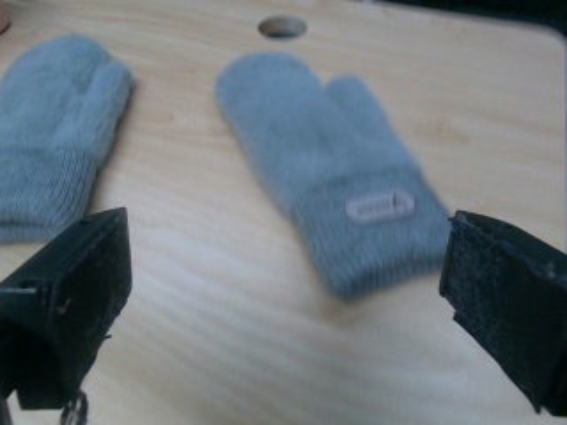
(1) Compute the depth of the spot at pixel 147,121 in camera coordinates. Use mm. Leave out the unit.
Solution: 299
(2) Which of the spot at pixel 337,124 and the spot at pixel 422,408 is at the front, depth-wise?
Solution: spot at pixel 422,408
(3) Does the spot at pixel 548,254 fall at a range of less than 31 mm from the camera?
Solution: nope
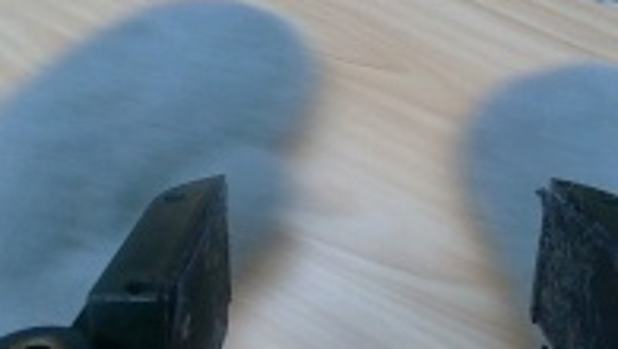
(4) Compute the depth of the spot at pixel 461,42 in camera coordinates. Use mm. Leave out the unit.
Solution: 275
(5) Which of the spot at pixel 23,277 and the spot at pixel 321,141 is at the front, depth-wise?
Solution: spot at pixel 23,277
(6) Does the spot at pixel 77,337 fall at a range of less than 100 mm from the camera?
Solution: yep
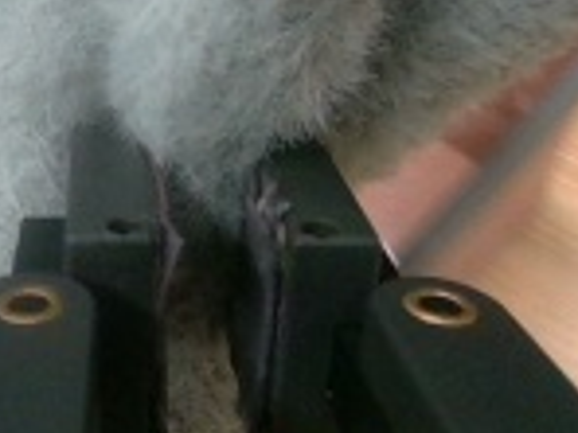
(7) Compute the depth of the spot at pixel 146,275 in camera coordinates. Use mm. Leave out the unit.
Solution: 78
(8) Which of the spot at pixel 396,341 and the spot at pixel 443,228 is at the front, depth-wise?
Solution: spot at pixel 396,341
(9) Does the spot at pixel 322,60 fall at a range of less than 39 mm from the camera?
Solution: nope
